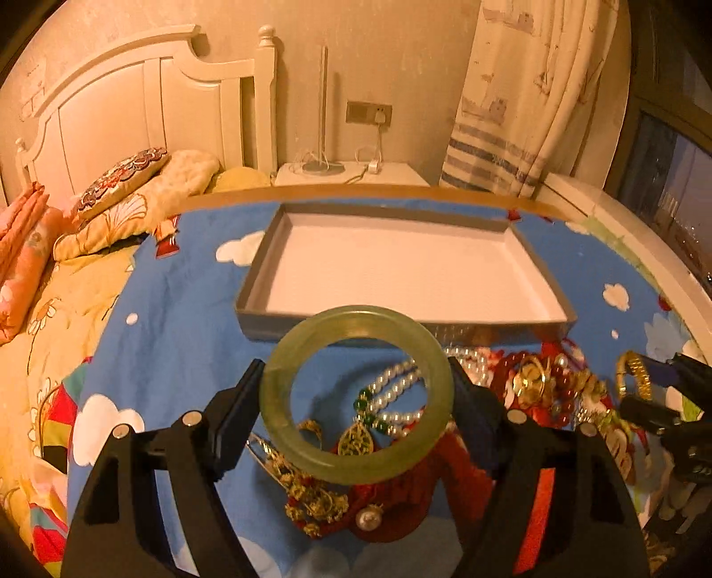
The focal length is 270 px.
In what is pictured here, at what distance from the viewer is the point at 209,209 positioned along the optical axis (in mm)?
336

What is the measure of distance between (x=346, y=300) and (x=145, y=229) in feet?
2.093

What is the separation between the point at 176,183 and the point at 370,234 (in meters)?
0.682

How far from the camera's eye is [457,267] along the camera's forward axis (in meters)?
0.277

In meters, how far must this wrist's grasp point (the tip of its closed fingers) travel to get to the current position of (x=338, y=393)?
0.052

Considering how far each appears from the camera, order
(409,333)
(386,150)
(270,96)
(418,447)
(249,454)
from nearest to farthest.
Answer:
(418,447)
(409,333)
(249,454)
(270,96)
(386,150)

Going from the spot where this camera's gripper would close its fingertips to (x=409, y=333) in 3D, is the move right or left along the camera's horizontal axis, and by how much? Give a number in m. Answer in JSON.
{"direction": "right", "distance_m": 0.023}

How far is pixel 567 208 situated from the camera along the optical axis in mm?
504

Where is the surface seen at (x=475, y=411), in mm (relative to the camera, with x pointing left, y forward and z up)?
(-39, 77, -39)

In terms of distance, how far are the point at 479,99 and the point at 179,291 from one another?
0.899 m

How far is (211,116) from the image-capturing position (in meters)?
0.743

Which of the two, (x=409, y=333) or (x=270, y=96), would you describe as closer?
(x=409, y=333)

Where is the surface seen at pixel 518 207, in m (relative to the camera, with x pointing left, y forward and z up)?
(-0.316, 0.445, 0.163)

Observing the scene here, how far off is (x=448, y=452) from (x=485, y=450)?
0.310ft

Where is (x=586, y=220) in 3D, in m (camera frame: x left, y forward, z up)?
(-0.532, 0.447, 0.164)

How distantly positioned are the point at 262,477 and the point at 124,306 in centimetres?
20.6

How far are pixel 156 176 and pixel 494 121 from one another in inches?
41.37

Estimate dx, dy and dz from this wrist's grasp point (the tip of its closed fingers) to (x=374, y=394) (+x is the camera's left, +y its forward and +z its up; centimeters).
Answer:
(-1.3, 3.9, -3.1)

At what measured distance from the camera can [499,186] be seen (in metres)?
0.752

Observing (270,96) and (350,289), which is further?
(270,96)

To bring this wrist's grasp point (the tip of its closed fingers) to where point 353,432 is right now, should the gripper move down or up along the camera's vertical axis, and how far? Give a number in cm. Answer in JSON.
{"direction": "down", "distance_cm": 4.6}

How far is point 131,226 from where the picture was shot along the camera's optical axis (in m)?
0.529

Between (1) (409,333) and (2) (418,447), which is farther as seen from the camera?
(1) (409,333)

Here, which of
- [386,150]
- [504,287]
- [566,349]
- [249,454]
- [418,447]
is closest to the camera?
[418,447]

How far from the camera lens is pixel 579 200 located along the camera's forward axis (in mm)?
460

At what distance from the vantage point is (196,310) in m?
0.208

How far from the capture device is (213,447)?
6.4 centimetres
